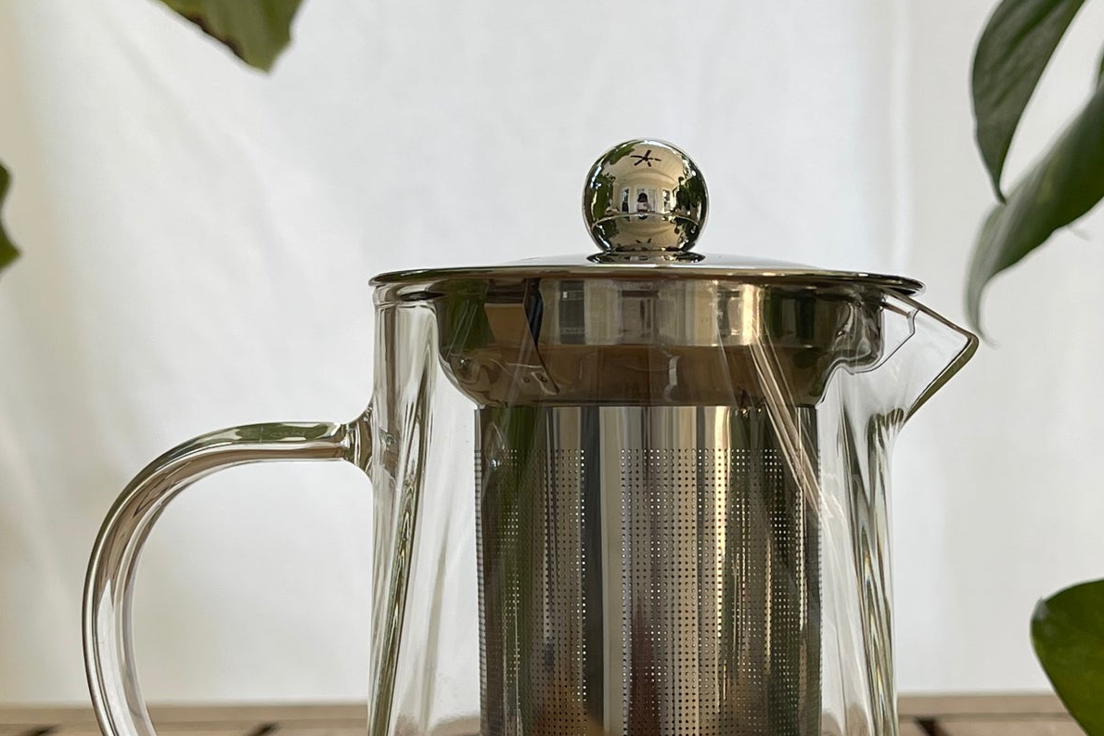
Prompt: How far back from the lens is the glass handle @ x=122, y=649, in m? Answer in JSON.
Response: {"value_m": 0.493}

Prompt: How far back from the lens is the glass teapot, in m? Answer in JSON.
Response: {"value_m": 0.464}

Prompt: How far back from the lens is the stainless steel lid, in m? Answer in JSON.
Response: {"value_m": 0.453}

Prompt: How far back from the lens is point x=628, y=589, in m? Answer in JSON.
Response: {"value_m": 0.463}

Prompt: How far back from the lens is point x=616, y=522, in m? Answer in JSON.
Response: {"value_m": 0.463}

